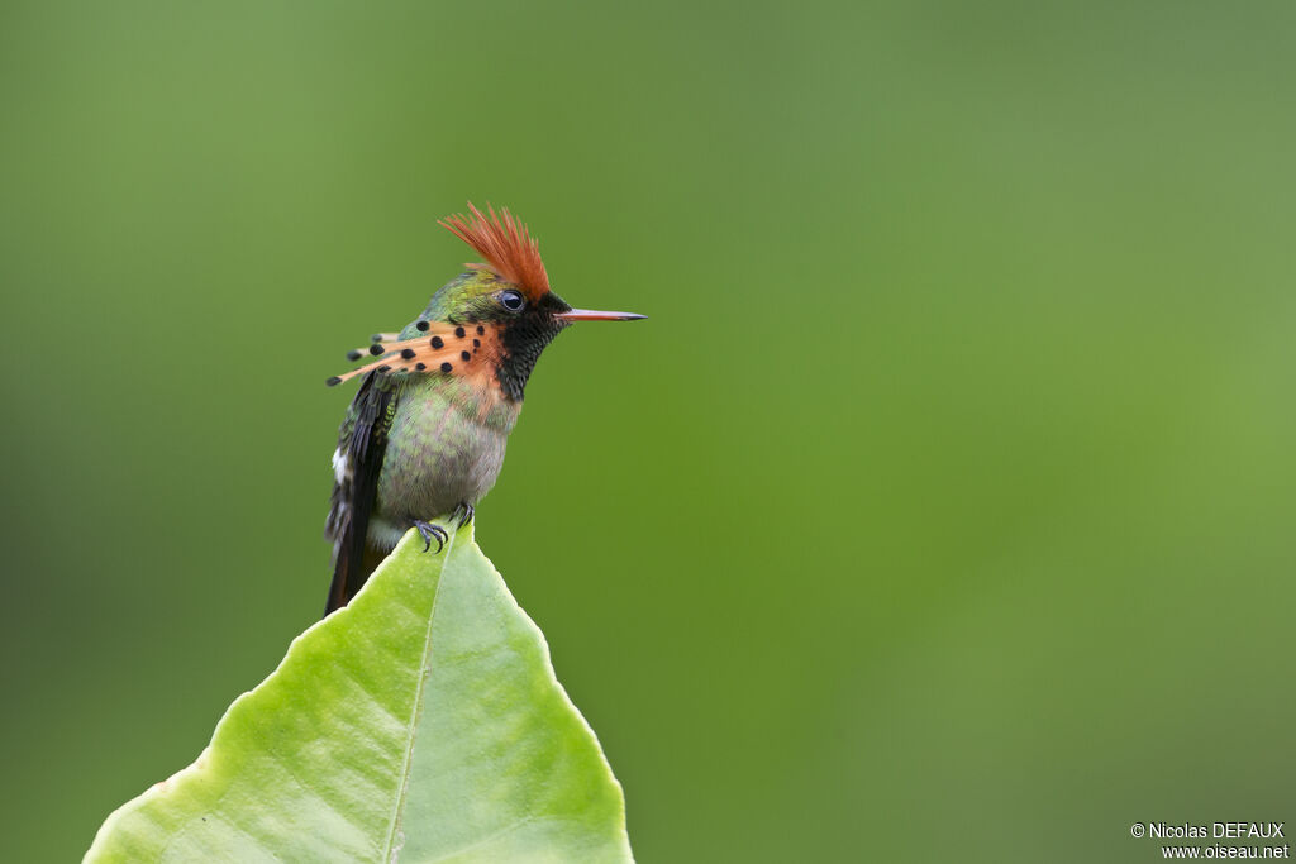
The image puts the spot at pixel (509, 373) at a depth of 29 cm.
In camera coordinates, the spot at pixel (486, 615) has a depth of 16 cm.
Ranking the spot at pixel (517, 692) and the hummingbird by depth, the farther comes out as the hummingbird.
